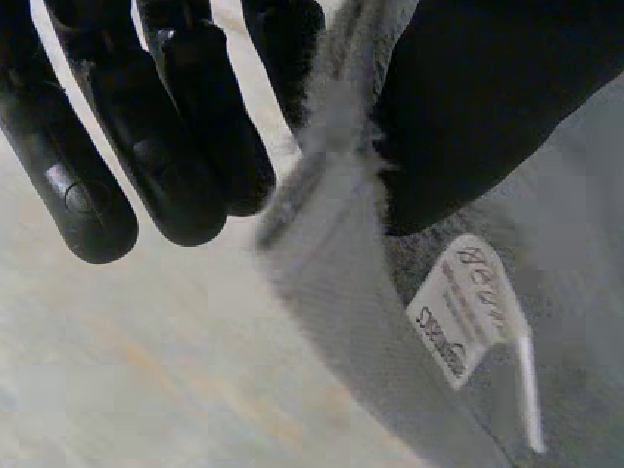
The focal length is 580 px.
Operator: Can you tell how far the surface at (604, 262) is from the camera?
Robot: 20.2 in.
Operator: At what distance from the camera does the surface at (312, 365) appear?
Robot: 21.4 in.
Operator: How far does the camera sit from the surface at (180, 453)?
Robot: 21.2 in.
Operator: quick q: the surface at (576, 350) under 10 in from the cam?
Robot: No.
